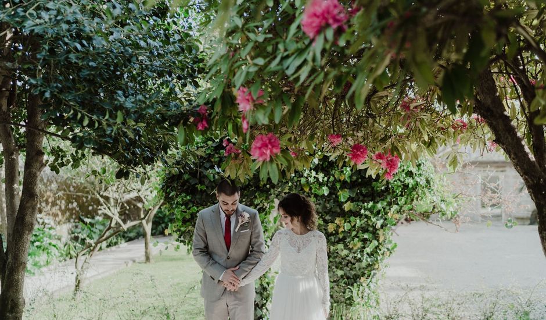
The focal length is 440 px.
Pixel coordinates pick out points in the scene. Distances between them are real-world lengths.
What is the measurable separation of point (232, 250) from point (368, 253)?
4.93 ft

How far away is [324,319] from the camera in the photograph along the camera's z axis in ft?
10.7

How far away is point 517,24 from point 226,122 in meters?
1.10

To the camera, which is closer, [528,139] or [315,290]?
[528,139]

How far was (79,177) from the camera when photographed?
26.6 feet

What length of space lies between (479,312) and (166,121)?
462 cm

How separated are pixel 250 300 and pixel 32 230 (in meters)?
1.59

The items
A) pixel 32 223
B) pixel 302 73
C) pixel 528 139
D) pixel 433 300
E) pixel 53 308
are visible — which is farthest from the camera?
pixel 433 300

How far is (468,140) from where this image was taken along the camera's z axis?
3.08m

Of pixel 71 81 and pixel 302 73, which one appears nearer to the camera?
pixel 302 73

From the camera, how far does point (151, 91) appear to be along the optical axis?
267cm

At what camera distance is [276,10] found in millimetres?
1692

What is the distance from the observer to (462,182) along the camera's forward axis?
8242 millimetres

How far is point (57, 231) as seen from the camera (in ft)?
29.1

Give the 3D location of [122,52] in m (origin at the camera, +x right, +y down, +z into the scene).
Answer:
(-0.79, -0.56, 2.33)

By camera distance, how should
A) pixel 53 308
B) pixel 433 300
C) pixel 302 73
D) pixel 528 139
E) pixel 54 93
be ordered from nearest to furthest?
pixel 302 73
pixel 54 93
pixel 528 139
pixel 53 308
pixel 433 300

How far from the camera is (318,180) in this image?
3.94m

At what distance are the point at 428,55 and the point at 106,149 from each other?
1.80m

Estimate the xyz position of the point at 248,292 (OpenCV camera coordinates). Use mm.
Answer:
(-178, 978, 3275)

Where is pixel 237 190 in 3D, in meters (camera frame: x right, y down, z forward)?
(-0.25, 0.22, 3.21)

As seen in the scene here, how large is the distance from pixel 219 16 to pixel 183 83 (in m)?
1.48

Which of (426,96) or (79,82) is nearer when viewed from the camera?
(79,82)

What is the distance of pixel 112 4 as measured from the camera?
2.40 m
